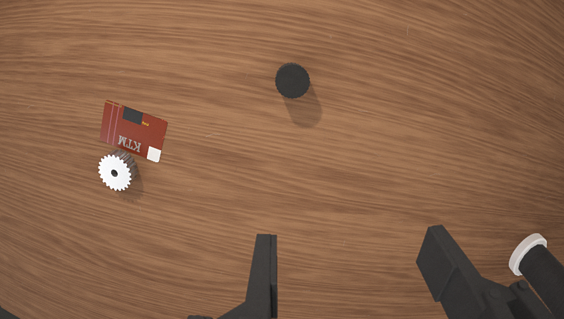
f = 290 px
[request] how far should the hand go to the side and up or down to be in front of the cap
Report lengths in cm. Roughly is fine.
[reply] left 2cm and up 4cm
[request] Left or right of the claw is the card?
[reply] left
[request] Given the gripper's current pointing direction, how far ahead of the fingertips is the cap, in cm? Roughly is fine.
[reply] 18cm
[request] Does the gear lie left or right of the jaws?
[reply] left
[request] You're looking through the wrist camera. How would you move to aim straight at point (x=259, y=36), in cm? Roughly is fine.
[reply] left 5cm and up 8cm
